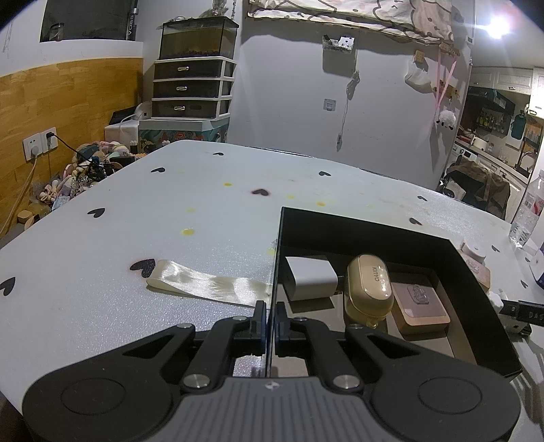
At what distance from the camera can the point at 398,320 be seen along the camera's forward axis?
8.31 inches

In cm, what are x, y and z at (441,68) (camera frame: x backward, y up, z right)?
(-73.6, 81.5, 77.3)

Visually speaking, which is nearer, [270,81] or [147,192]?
[147,192]

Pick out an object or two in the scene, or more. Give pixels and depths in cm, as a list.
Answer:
- white charger (310, 278): 21.5 cm
- tan earbud case (368, 287): 19.9 cm
- black box (360, 235): 23.9 cm

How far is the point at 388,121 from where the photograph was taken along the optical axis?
38.44 inches

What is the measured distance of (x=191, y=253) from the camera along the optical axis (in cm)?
26.3

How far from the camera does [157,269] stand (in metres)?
0.23

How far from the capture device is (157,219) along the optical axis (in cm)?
30.7

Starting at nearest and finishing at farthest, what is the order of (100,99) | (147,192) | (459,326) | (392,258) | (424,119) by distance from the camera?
(459,326) < (392,258) < (147,192) < (100,99) < (424,119)

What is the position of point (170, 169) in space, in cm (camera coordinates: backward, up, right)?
(-45.5, 15.5, -19.9)

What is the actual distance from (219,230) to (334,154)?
0.99m

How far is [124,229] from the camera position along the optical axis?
0.28 m

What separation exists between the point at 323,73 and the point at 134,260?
1.10m

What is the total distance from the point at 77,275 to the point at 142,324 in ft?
0.34

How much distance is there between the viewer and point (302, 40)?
837 mm

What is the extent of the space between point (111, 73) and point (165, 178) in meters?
0.95

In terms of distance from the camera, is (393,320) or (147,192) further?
(147,192)

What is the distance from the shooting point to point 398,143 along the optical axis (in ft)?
3.35
